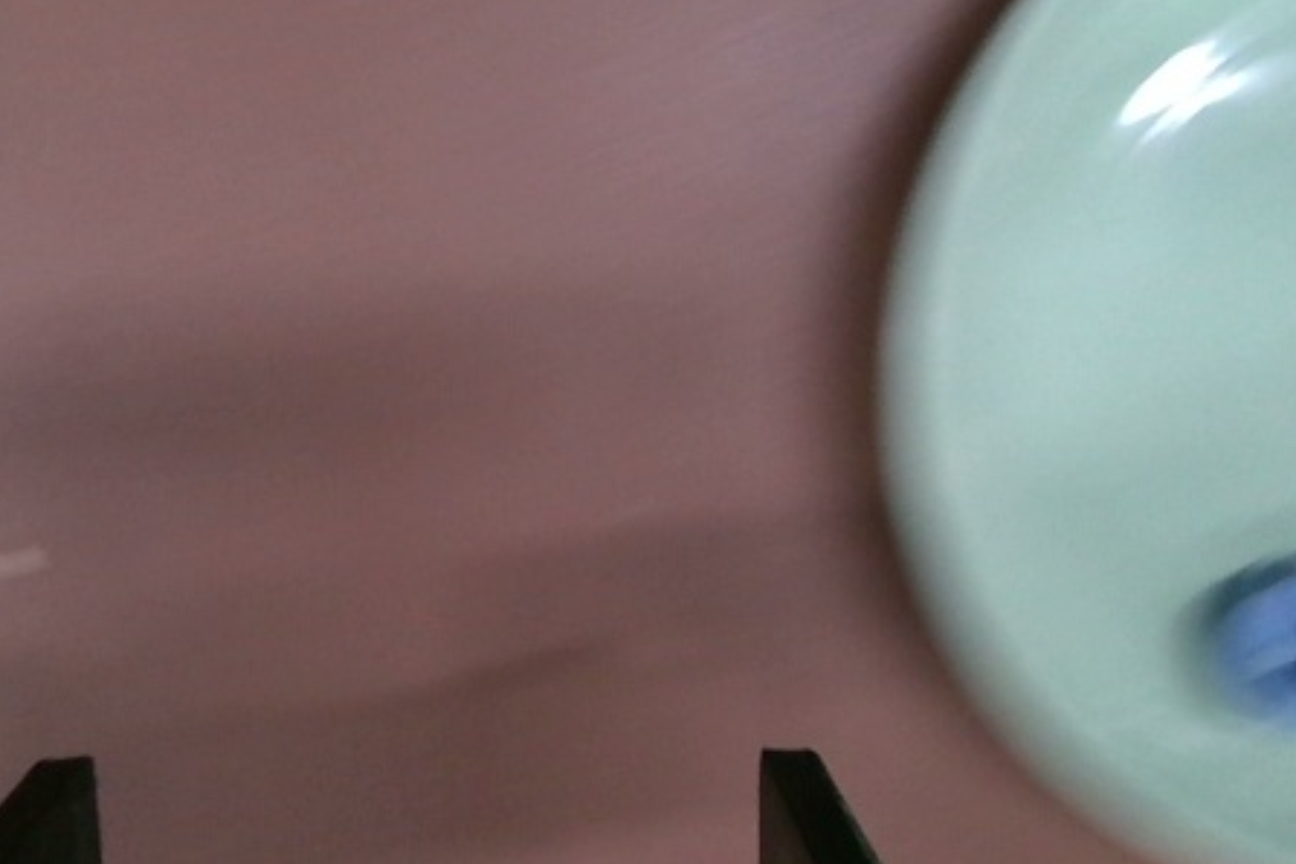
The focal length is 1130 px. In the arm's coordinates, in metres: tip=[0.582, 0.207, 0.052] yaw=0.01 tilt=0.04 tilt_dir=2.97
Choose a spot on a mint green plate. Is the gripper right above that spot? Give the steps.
Mint green plate: pixel (1155, 352)
Spot straight below the gripper: (456, 642)
Error right in the picture ≈ 0.129 m
Error up in the picture ≈ 0.056 m
Picture right, in the arm's axes = (cos(yaw), sin(yaw)) = (cos(0.01), sin(0.01)) = (1.000, 0.010)
Picture up, in the arm's axes = (-sin(yaw), cos(yaw)) = (-0.010, 1.000)
Move = error right × picture right + error up × picture up = 0.129 × (1.000, 0.010) + 0.056 × (-0.010, 1.000) = (0.128, 0.057) m
Target = tip + move = (0.582, 0.207) + (0.128, 0.057) = (0.710, 0.264) m
Distance to move = √(0.128² + 0.057²) = 0.140 m
Lined up (within 0.02 m)? 0.140 ≥ 0.02, so no
